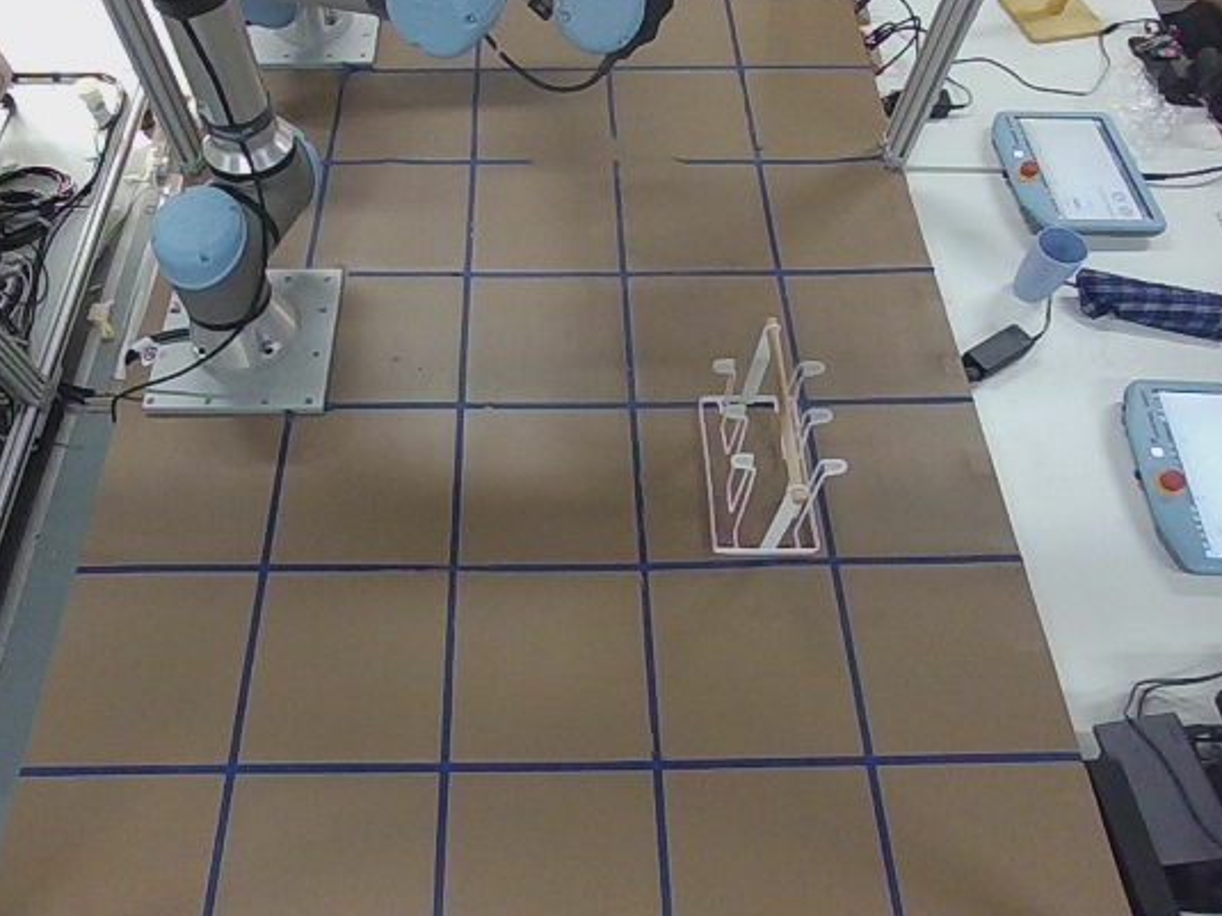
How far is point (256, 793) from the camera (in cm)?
93.3
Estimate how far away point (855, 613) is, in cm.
102.8
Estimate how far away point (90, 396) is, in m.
2.172
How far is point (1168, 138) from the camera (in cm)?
154.5
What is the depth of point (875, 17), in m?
1.727
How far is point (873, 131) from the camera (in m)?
1.436
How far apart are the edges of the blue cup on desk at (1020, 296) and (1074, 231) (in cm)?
12.4
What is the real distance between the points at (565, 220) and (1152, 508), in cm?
93.8
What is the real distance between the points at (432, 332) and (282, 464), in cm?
29.3
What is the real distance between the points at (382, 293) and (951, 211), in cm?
98.5
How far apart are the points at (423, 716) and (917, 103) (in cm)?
115.6
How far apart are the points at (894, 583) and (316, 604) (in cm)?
71.6
